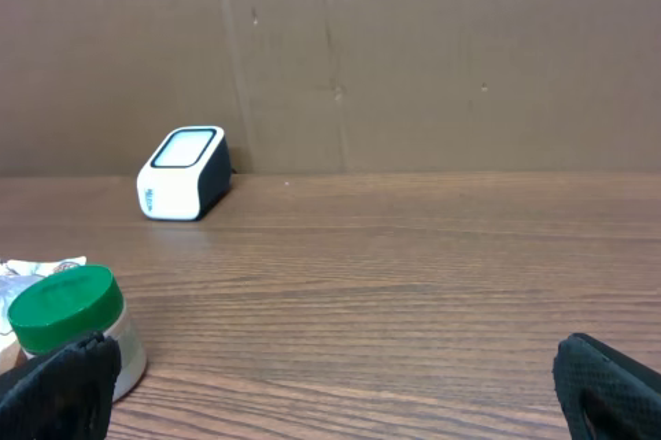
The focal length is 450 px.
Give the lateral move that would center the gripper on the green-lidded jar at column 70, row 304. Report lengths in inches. Left by 7.3 inches.
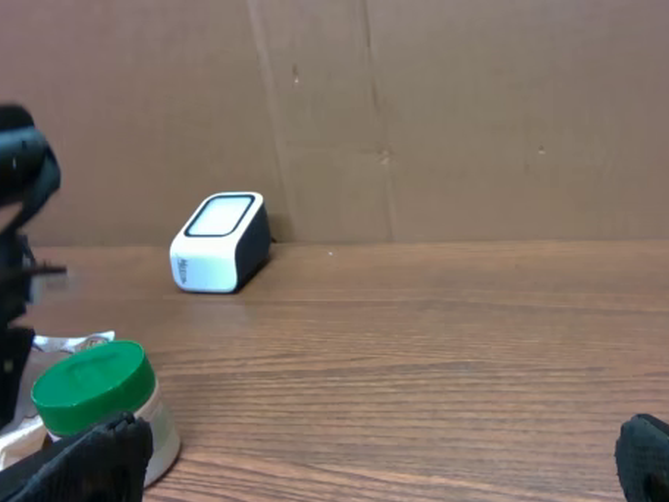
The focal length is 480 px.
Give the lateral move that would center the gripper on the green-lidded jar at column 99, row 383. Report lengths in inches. Left by 7.3 inches.
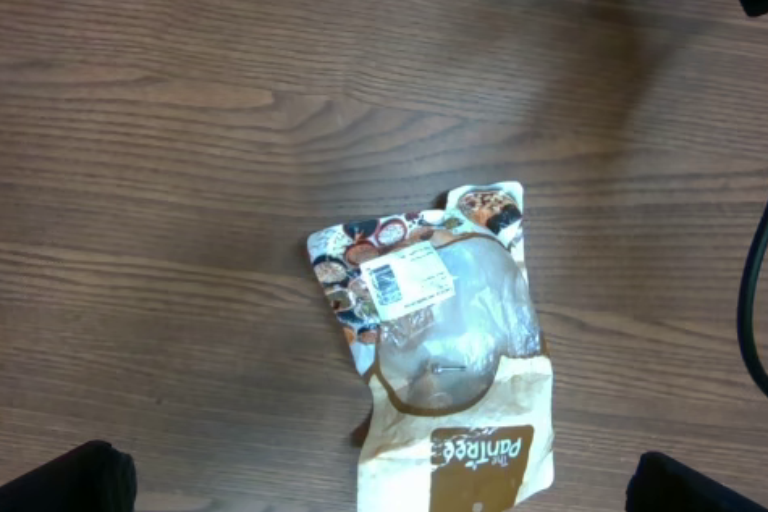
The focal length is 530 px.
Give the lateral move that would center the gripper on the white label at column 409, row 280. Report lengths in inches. Right by 0.8 inches.
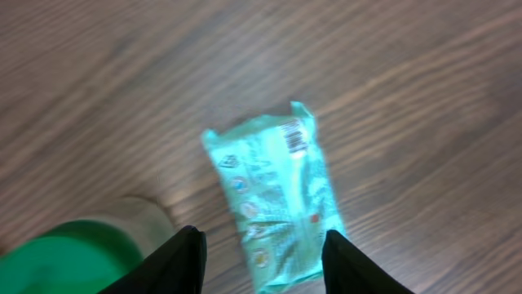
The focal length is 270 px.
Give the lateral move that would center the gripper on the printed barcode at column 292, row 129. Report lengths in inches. Right by 0.9 inches.
